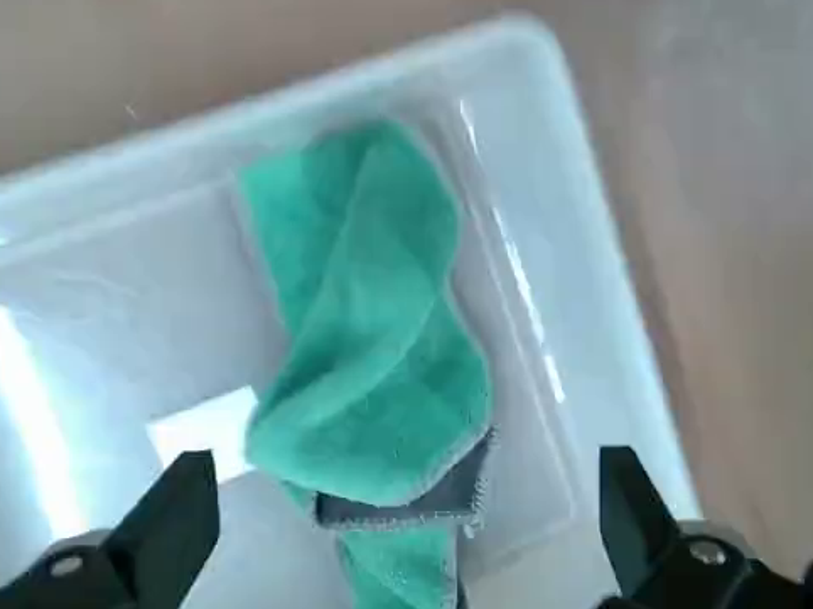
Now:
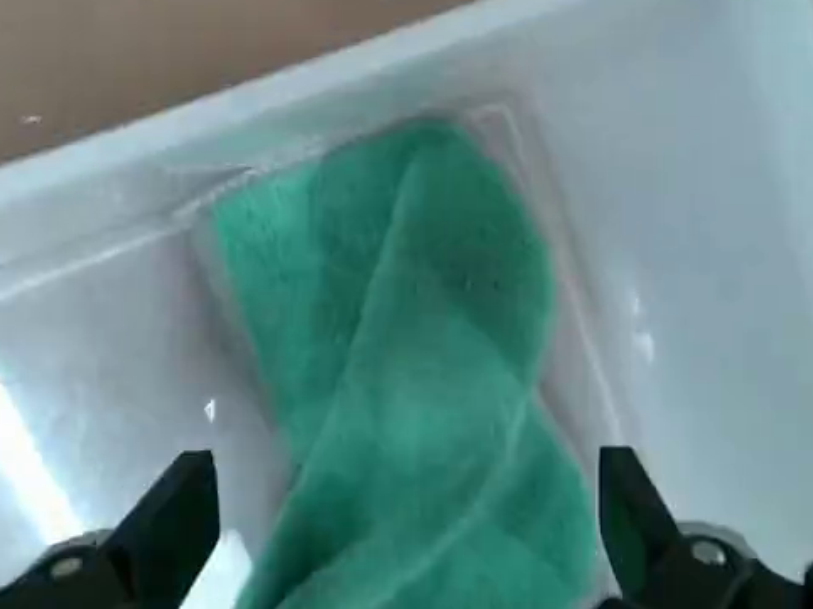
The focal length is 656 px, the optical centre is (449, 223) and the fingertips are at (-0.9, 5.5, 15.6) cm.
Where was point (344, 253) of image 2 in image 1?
[326, 205]
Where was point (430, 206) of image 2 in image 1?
[384, 177]
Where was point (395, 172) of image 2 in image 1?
[359, 154]
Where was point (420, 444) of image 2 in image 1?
[369, 320]
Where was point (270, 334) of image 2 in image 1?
[278, 257]
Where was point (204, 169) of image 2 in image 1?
[241, 149]
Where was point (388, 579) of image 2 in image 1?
[341, 398]
